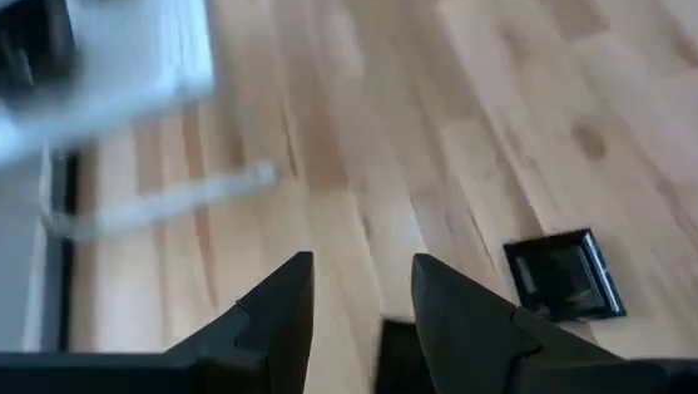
The point at column 410, row 5 is it farther from camera than the point at column 595, row 284? yes
Range to the point at column 234, row 43, in inches? 18.1
Which is closest to the camera between the square plates near column 564, row 274 and the point at column 420, row 277? point at column 420, row 277
From the camera, how far is the point at column 166, row 103, in inches? 10.1
Work out how far the point at column 166, row 103 is from the square plates near column 564, row 274. Measure in inches. 11.6
From the camera, how far is the point at column 83, row 166, in inches? 16.9
Can you tell how far the point at column 176, row 141 is from the camera, in inches? 16.5
How far is the point at column 234, row 43 away from the point at column 176, row 141, in inches? 5.3
